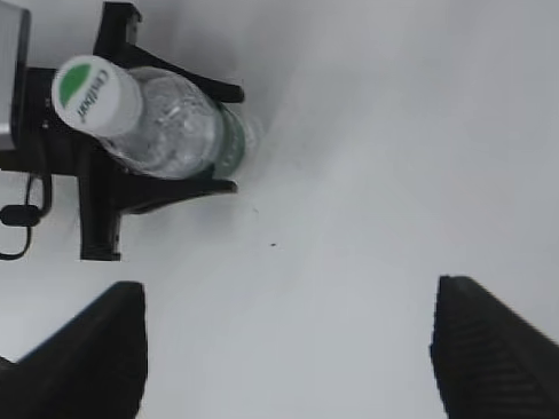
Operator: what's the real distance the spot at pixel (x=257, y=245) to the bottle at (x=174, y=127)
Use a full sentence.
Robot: The straight-line distance between the spot at pixel (x=257, y=245) and the bottle at (x=174, y=127) is 129 mm.
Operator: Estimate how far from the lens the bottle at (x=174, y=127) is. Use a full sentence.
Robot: The estimated depth of the bottle at (x=174, y=127) from the camera is 300 mm.
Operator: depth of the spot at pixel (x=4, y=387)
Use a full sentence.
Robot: The spot at pixel (x=4, y=387) sits 81 mm from the camera.
